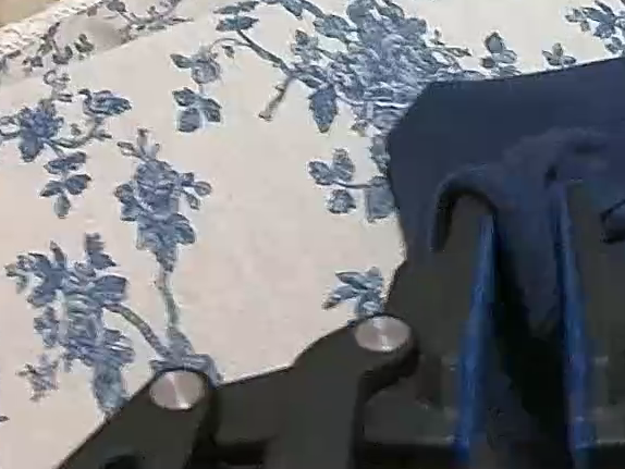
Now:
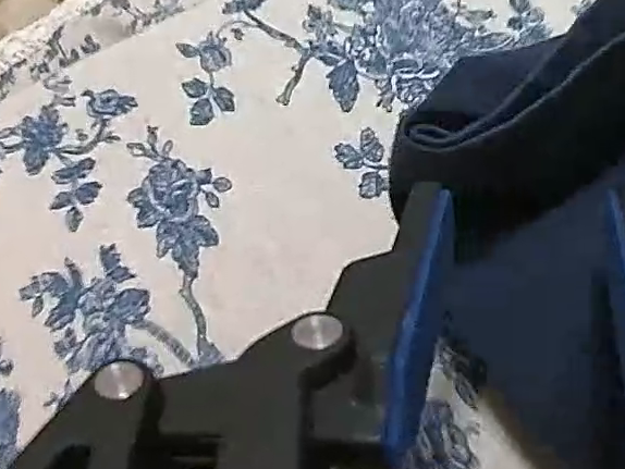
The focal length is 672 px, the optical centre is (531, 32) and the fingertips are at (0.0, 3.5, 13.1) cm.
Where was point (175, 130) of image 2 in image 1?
[164, 134]
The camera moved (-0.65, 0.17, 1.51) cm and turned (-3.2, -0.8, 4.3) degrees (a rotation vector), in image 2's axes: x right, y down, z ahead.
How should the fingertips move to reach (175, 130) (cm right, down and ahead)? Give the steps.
Match in image 1: (164, 134)
Lens distortion: too large to triangulate
Depth ≈ 17.8 cm
Right of the camera ≈ -10.6 cm
Down from the camera ≈ 2.9 cm
From the fingertips = (right, down, depth) - fingertips = (-10.6, 2.9, 17.8) - (0.0, 3.5, 13.1) = (-10.6, -0.6, 4.7) cm
Between the fingers? no
